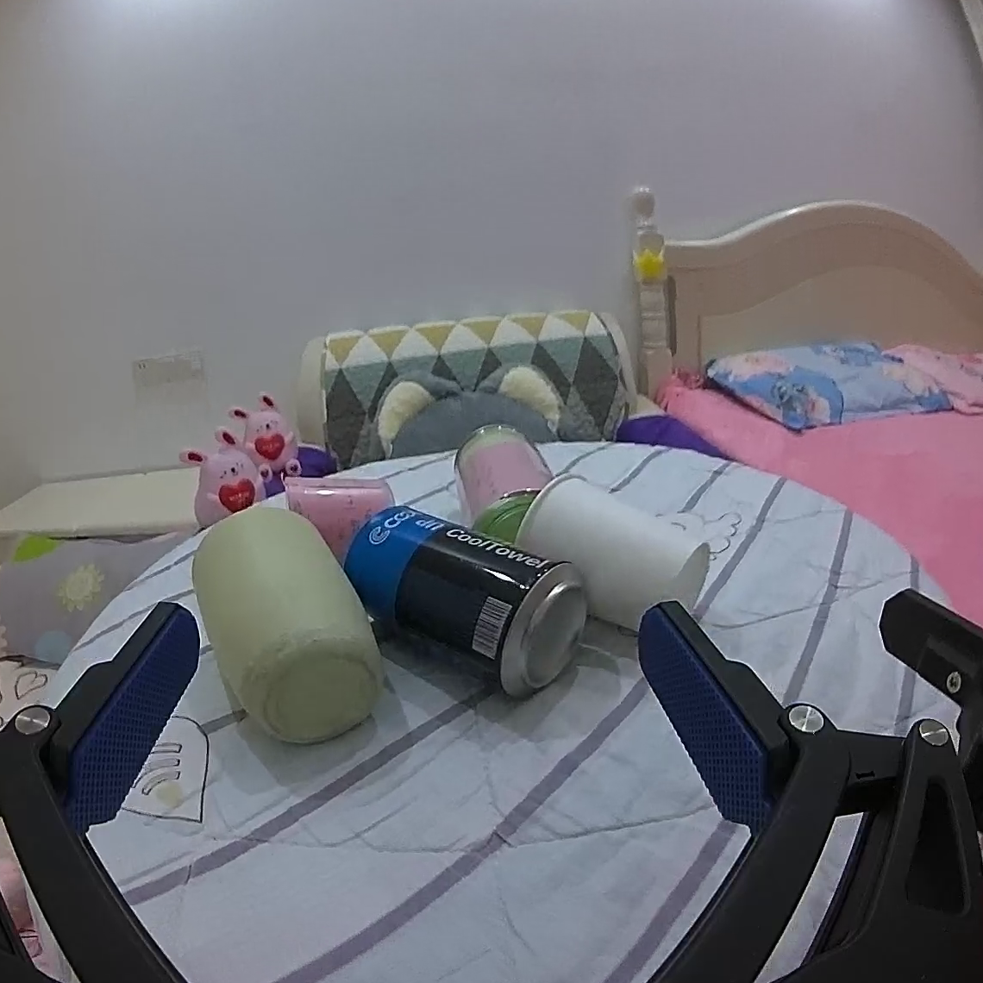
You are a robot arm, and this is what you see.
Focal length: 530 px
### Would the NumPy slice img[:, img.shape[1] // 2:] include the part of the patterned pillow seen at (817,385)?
yes

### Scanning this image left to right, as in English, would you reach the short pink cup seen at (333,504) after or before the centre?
before

